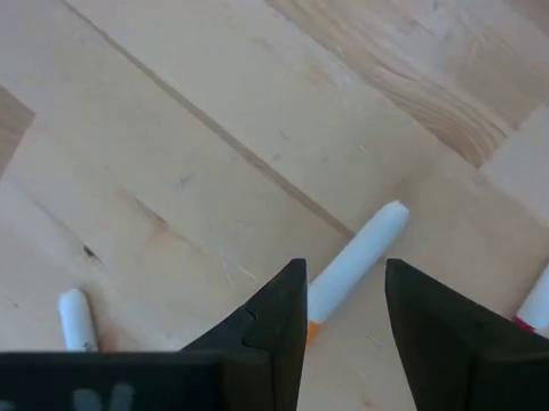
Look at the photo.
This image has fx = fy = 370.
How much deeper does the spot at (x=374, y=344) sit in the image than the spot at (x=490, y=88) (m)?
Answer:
0.023 m
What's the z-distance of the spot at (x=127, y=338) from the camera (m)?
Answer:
0.164 m
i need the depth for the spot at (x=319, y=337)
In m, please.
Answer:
0.140 m
